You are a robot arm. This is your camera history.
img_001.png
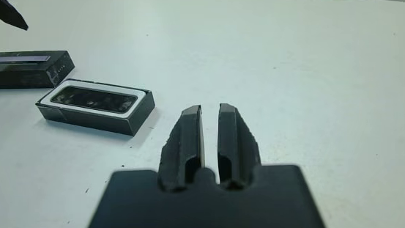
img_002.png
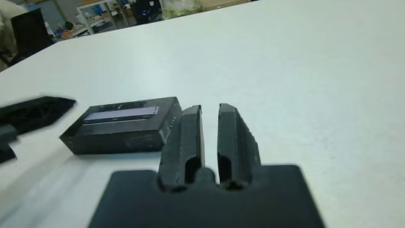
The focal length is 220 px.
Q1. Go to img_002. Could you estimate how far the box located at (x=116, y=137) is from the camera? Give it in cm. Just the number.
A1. 20.2

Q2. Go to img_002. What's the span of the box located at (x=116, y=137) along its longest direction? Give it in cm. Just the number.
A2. 11.4

